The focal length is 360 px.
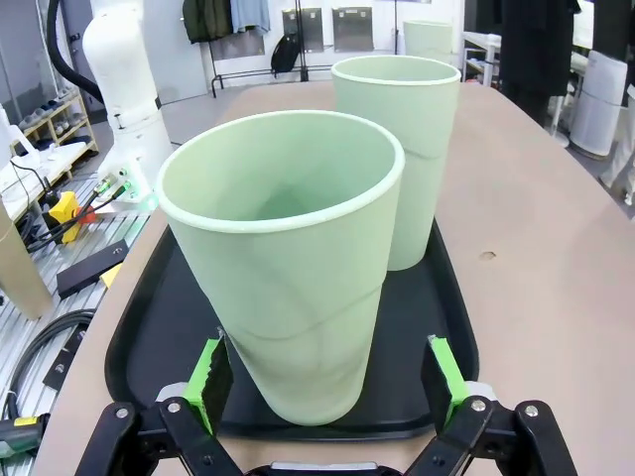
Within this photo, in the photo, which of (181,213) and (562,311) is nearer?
(181,213)

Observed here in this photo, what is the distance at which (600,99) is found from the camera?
193.2cm

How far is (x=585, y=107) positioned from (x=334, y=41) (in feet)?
8.370

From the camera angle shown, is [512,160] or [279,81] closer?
[512,160]

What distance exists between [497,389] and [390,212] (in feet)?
0.564

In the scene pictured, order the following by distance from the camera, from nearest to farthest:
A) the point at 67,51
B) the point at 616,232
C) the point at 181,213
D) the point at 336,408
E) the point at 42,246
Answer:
the point at 181,213, the point at 336,408, the point at 616,232, the point at 42,246, the point at 67,51

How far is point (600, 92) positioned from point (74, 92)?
441.2 centimetres

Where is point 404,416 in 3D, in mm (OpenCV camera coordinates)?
(51, 101, 195)

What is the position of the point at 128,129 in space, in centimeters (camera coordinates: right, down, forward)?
(-36.5, -22.6, 60.1)

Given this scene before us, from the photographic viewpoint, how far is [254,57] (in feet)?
11.725

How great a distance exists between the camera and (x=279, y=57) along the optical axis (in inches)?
130.09

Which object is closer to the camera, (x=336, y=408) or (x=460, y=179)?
(x=336, y=408)

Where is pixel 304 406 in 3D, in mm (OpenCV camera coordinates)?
(-7, 83, 176)

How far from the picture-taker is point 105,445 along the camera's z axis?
73 mm

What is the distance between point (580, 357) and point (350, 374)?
7.38 inches

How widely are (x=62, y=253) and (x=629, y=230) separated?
921 mm

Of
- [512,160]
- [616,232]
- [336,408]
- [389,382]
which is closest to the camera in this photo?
[336,408]

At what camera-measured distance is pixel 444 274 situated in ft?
0.880

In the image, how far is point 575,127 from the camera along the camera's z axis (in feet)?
7.507

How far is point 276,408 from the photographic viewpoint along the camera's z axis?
191 mm

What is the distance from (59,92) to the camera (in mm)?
2692

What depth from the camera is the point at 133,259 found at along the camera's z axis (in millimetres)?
330

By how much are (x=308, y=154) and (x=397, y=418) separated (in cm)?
15.7
